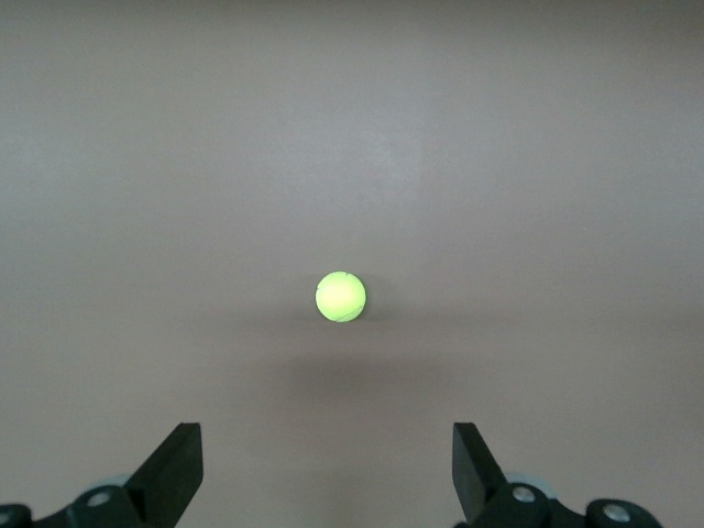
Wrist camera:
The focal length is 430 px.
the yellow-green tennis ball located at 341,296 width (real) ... 6.4 cm.
